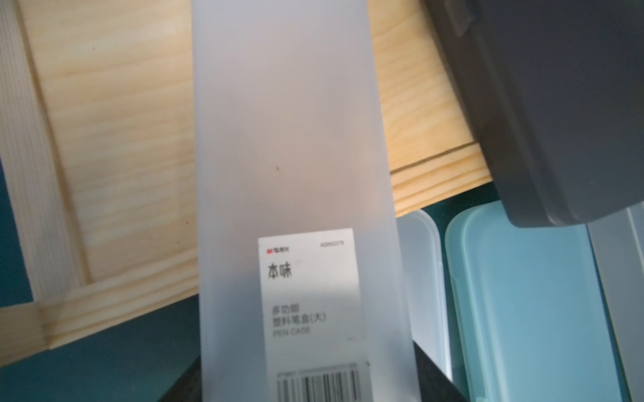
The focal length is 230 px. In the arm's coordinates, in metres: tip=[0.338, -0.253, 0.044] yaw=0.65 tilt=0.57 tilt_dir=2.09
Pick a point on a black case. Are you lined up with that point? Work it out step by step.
Black case: at (544, 62)
Going straight down, the gripper lands at: (318, 341)
Error right in the image: about 0.102 m
Error up in the image: about 0.115 m
Image right, in the arm's axes = (cos(yaw), sin(yaw)) = (cos(0.65), sin(0.65)) = (0.796, 0.605)
Image up, in the arm's axes = (-sin(yaw), cos(yaw)) = (-0.605, 0.796)
Move = error right * image right + error up * image up = 0.102 * (0.796, 0.605) + 0.115 * (-0.605, 0.796) = (0.012, 0.153) m
Goal = tip + move = (0.338, -0.253) + (0.012, 0.153) = (0.350, -0.100) m
Length of the move = sqrt(0.012^2 + 0.153^2) = 0.153 m
Lined up (within 0.02 m)? 0.153 >= 0.02, so no
